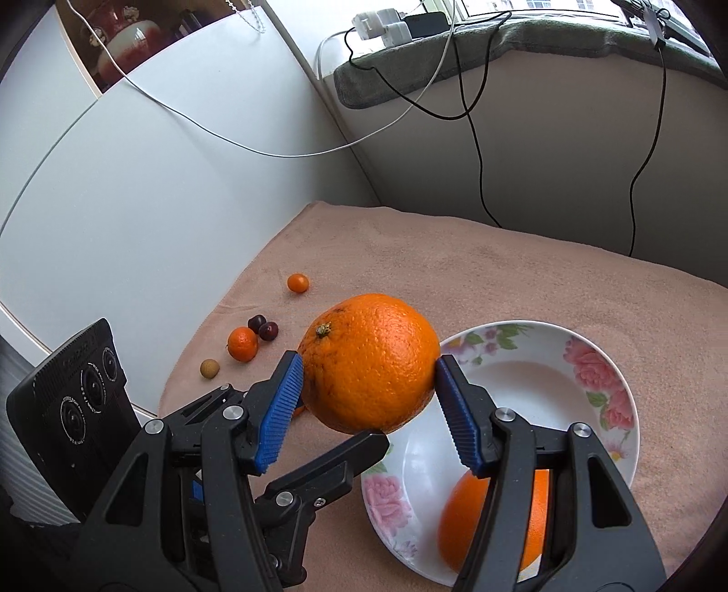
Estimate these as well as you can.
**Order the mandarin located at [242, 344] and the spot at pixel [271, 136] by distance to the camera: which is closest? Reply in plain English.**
When the mandarin located at [242, 344] and the spot at pixel [271, 136] are compared by distance to the camera, the closer is the mandarin located at [242, 344].

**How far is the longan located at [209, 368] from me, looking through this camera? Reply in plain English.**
By my estimate, the longan located at [209, 368] is 0.318 meters from the camera.

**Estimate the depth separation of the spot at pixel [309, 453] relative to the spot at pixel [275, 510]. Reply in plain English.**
From the viewpoint, the spot at pixel [309, 453] is farther than the spot at pixel [275, 510] by approximately 0.136 meters.

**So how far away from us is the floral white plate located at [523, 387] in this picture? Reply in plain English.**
From where the picture was taken, the floral white plate located at [523, 387] is about 0.163 meters away.

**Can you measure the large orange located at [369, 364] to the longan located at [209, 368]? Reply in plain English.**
The real-world distance between the large orange located at [369, 364] and the longan located at [209, 368] is approximately 0.306 meters.

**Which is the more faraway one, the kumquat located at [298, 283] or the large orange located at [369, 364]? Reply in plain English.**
Out of the kumquat located at [298, 283] and the large orange located at [369, 364], the one further from the camera is the kumquat.

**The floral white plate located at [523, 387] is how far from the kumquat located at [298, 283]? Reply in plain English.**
The vector from the kumquat located at [298, 283] to the floral white plate located at [523, 387] has a length of 0.272 meters.

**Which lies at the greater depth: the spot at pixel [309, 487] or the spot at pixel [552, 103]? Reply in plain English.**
Looking at the spot at pixel [309, 487] and the spot at pixel [552, 103], the one further back is the spot at pixel [552, 103].

